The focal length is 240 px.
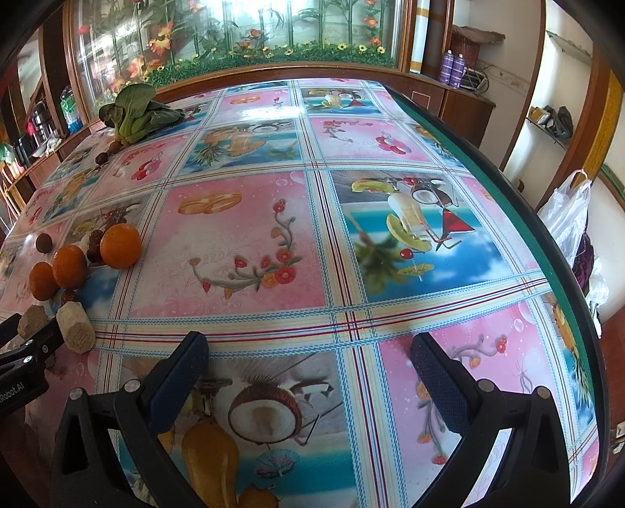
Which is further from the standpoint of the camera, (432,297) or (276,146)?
(276,146)

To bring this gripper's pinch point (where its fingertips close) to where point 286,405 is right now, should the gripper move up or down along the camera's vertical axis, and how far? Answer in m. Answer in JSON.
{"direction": "down", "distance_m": 0.027}

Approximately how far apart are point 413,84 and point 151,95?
125.1 centimetres

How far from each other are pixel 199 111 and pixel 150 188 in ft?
0.794

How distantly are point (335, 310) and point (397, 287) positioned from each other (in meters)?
0.040

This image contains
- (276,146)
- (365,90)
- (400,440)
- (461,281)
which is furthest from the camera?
(365,90)

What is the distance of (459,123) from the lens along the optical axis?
3.255 ft

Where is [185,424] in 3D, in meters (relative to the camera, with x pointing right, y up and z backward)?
(-0.059, -0.076, -0.084)

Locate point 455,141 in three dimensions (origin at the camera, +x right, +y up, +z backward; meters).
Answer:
(0.212, 0.178, -0.267)

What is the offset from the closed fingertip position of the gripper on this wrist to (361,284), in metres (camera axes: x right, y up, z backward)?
(0.028, 0.025, -0.003)

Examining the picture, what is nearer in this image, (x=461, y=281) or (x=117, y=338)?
(x=117, y=338)

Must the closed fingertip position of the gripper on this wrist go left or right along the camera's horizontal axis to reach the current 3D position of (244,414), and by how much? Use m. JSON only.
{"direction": "left", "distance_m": 0.030}

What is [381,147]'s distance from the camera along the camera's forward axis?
23.5 cm

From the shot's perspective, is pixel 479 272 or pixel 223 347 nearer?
pixel 223 347

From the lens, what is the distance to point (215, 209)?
170mm

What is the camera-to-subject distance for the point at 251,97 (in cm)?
34.7

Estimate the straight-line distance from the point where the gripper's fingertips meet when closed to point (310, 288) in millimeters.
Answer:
23

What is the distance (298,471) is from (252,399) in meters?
0.040

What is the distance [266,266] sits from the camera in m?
0.140

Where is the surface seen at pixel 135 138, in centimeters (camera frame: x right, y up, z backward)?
(-28.4, 20.6, -27.6)

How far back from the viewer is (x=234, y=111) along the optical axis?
1.034ft

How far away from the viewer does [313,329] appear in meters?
0.117

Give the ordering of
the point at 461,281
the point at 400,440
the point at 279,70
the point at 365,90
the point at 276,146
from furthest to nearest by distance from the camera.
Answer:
1. the point at 279,70
2. the point at 365,90
3. the point at 276,146
4. the point at 461,281
5. the point at 400,440

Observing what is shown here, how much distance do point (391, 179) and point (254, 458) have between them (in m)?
0.222

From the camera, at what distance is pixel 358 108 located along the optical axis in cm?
32.3

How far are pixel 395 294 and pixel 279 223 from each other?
88 mm

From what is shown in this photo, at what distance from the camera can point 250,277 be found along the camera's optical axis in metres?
0.135
